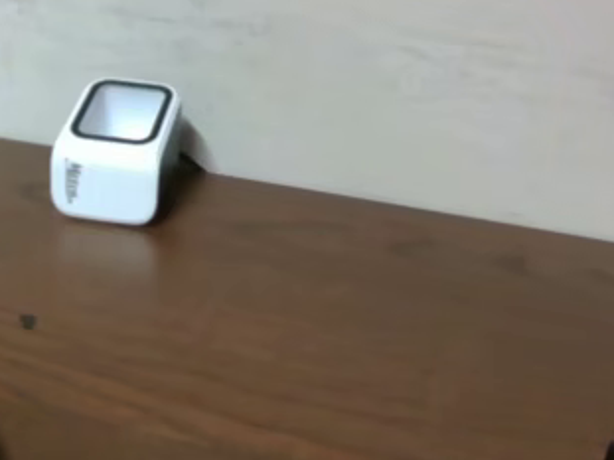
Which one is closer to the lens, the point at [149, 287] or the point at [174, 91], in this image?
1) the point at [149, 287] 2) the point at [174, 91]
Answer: 1
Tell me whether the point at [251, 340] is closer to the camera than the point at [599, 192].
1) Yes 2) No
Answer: 1
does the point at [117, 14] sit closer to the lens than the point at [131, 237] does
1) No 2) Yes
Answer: 1
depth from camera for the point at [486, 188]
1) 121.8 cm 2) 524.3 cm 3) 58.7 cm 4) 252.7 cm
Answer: 3
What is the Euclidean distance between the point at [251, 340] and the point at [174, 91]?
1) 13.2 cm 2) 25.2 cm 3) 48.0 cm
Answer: 2
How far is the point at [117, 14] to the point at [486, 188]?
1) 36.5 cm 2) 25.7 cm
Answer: 1
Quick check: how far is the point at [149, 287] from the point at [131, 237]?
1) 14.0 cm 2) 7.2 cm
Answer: 2
